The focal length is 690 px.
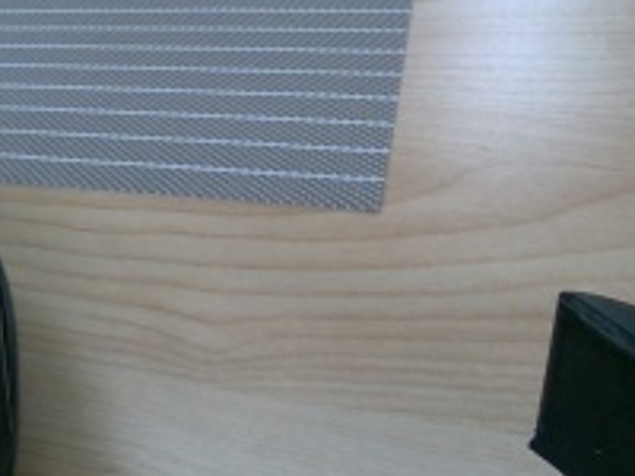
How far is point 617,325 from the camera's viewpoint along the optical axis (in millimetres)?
88

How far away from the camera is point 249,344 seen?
6.95 inches

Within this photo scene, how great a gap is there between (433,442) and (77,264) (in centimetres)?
11.1

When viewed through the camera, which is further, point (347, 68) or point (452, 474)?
point (347, 68)

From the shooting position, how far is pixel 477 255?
19.2 cm

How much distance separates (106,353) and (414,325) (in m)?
0.08

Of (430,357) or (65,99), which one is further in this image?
(65,99)

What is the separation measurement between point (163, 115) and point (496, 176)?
4.38 inches

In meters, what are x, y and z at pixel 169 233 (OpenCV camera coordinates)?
(-0.044, -0.001, 0.203)

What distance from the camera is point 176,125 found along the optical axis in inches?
9.26

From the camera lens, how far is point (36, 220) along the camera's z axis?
209 millimetres

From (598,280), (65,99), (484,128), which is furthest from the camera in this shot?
(65,99)

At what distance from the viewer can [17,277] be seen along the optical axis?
7.68 inches

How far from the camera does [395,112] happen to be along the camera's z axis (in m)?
0.23

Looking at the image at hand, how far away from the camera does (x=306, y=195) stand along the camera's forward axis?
20.9 cm

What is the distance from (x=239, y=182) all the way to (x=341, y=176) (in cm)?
3.1

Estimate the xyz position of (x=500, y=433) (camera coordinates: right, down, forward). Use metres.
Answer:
(0.040, 0.044, 0.159)

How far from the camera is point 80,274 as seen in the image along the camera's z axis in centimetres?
19.4

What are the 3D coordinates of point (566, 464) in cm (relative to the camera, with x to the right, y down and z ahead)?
(3.2, 3.0, 9.3)

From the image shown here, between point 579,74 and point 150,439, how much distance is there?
0.578 ft

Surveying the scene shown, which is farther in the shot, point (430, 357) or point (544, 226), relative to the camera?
point (544, 226)

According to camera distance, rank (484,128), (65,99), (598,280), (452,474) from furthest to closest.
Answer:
1. (65,99)
2. (484,128)
3. (598,280)
4. (452,474)

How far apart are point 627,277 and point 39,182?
0.17m
